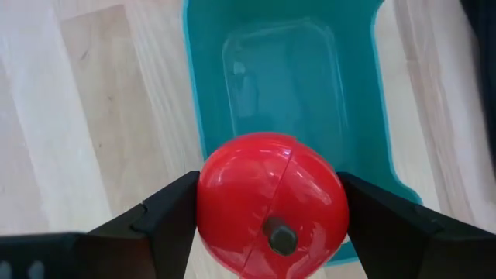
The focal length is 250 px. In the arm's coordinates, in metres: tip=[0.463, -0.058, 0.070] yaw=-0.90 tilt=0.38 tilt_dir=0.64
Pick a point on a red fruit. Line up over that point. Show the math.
Red fruit: at (270, 203)
Where the gripper would land: (273, 186)
Offset right in the image ~ -0.004 m
Offset up in the image ~ 0.000 m
Image right, in the arm's axes = (cos(yaw), sin(yaw)) = (cos(-0.90), sin(-0.90)) = (0.622, -0.783)
Image up, in the arm's axes = (-sin(yaw), cos(yaw)) = (0.783, 0.622)
Move = offset right * image right + offset up * image up = -0.004 * (0.622, -0.783) + 0.000 * (0.783, 0.622) = (-0.002, 0.003) m
New position = tip + move = (0.463, -0.058) + (-0.002, 0.003) = (0.461, -0.055) m
Distance to move = sqrt((-0.002)**2 + 0.003**2) = 0.004 m
Lined up before the move (within 0.02 m)? 0.004 < 0.02, so yes
